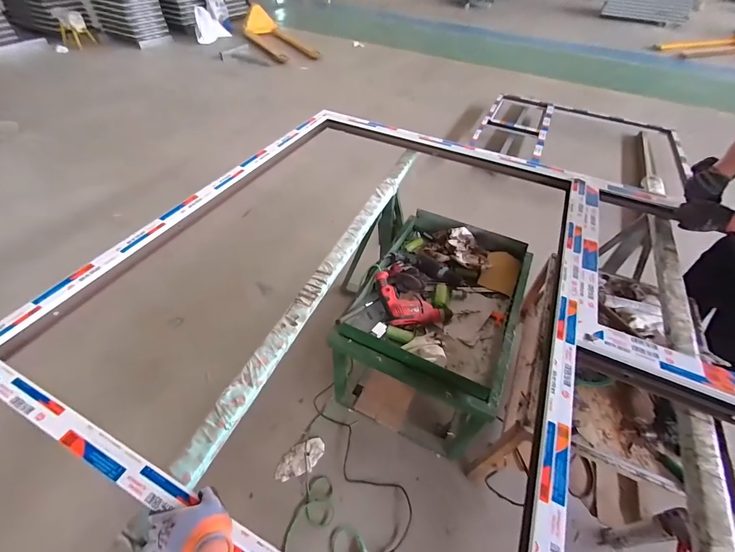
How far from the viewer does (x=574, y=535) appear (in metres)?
1.34

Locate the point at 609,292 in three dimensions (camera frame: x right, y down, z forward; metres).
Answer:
(1.012, 0.068, 1.404)

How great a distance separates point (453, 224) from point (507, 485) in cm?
103.6

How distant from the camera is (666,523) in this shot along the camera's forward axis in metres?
0.95

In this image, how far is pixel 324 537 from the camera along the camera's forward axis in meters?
1.28

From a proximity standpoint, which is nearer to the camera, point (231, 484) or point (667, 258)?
point (667, 258)

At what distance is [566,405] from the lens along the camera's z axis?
0.74 metres

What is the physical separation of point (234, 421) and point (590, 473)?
4.055ft

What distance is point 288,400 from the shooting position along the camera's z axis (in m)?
1.67

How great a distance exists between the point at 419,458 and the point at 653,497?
2.629ft

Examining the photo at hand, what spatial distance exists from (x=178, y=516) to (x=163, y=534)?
34mm

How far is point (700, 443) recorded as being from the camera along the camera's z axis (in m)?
0.77

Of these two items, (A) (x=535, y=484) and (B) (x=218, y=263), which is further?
(B) (x=218, y=263)

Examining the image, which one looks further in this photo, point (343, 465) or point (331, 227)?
point (331, 227)

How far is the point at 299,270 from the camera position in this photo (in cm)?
276.6

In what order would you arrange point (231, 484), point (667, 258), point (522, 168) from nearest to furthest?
point (667, 258) < point (231, 484) < point (522, 168)

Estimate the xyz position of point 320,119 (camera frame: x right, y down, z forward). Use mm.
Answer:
(-237, -794, 1696)

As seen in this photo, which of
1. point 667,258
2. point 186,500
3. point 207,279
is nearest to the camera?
point 186,500

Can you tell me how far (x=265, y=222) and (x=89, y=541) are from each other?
2.12m

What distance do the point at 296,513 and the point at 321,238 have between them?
1860mm

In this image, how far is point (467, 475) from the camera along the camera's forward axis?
141.4cm

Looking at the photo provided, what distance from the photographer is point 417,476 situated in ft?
4.65

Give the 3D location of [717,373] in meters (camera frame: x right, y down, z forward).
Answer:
(0.852, 0.237, 0.816)
